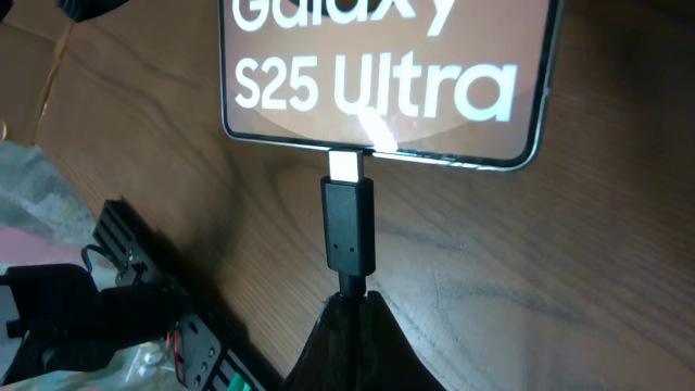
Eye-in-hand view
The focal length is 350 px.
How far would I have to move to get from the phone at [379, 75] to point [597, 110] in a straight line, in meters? 0.229
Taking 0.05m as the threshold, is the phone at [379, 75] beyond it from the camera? yes
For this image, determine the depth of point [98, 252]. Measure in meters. 0.461
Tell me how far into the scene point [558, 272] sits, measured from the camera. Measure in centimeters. 23.3
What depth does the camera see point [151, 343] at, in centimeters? 37.1
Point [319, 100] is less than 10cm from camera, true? yes
